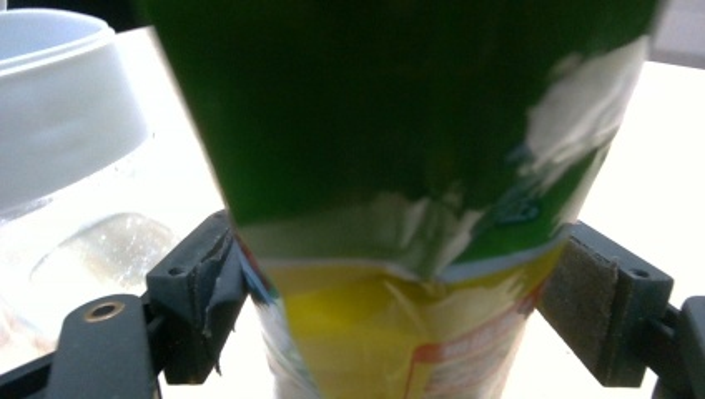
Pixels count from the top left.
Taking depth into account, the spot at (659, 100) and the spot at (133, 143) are 35.6 cm apart.
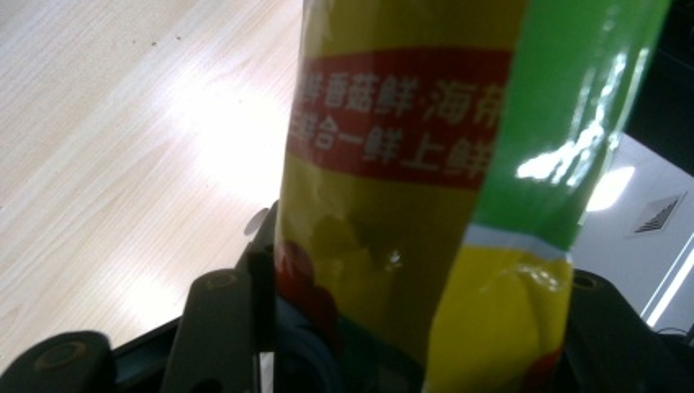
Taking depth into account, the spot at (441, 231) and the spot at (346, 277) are 1.8 cm apart.
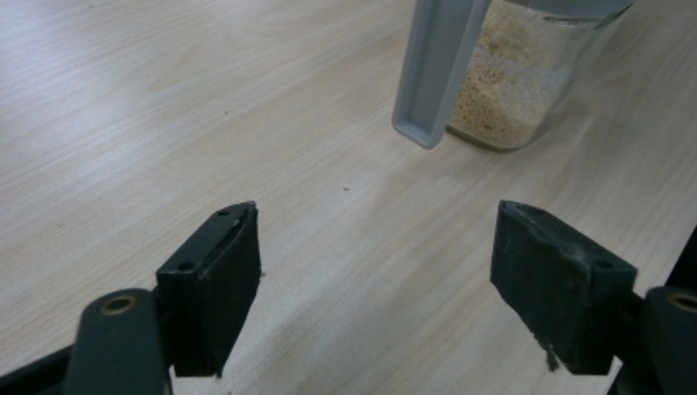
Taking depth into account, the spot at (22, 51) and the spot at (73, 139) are 9.5 cm apart.
